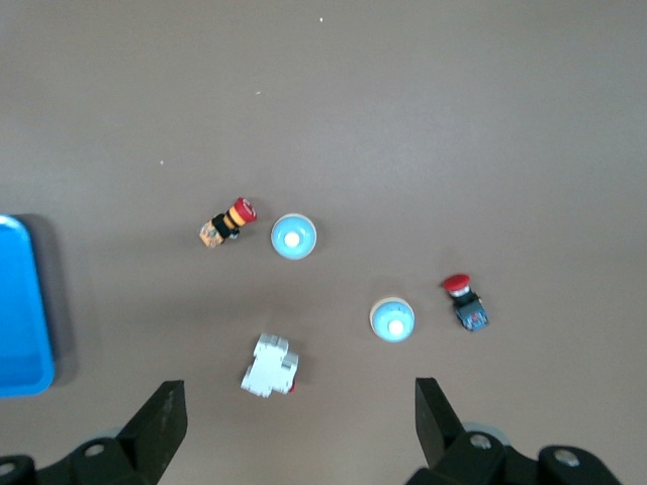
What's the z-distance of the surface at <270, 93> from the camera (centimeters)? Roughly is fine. 53 cm.
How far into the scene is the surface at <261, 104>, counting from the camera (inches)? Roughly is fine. Roughly 21 in from the viewpoint.
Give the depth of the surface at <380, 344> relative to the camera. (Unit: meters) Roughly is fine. 0.59 m, roughly.
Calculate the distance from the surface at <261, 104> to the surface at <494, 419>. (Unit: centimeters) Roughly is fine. Looks like 59 cm.
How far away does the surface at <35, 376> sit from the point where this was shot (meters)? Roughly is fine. Maybe 0.58 m.
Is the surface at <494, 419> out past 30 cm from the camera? Yes
